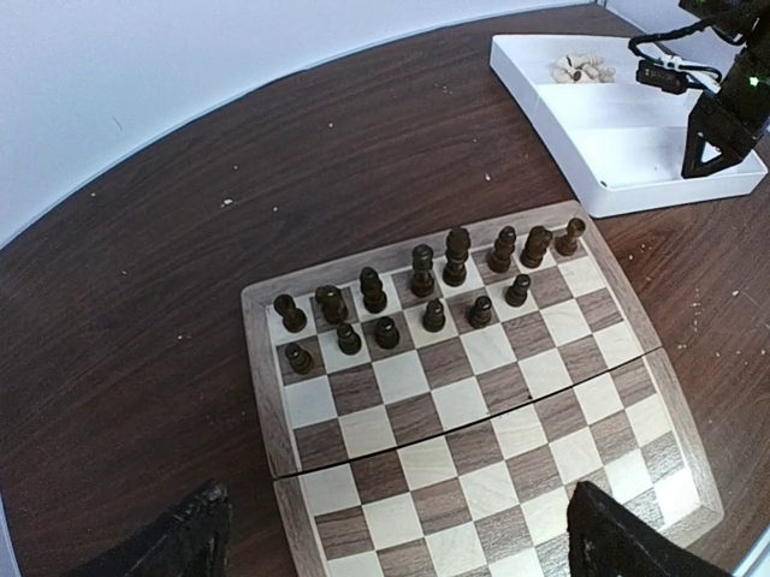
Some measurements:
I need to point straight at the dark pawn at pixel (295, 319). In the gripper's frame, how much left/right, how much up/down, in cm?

The alignment correction needed for the dark pawn at pixel (295, 319) in the gripper's frame is 7.1 cm to the left and 3.5 cm down.

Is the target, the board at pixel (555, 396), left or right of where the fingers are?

My answer: right.

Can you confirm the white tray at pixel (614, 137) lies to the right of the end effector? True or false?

true

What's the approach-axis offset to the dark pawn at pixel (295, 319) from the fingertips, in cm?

17.5 cm in the pointing direction.

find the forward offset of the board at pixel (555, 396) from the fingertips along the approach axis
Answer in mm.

Something like 137 mm.

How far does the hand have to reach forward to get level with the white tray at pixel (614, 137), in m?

Approximately 0.362 m.

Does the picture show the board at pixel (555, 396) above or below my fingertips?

The board at pixel (555, 396) appears above the fingertips in the picture.

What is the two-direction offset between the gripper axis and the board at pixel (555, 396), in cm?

Aligning the claw with the board at pixel (555, 396) in the gripper's frame takes 10.2 cm to the right and 7.2 cm down.

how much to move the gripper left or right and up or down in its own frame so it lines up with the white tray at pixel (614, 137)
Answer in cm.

The in-plane displacement from the gripper axis to the white tray at pixel (614, 137) amounts to 23.8 cm to the right and 9.5 cm up.

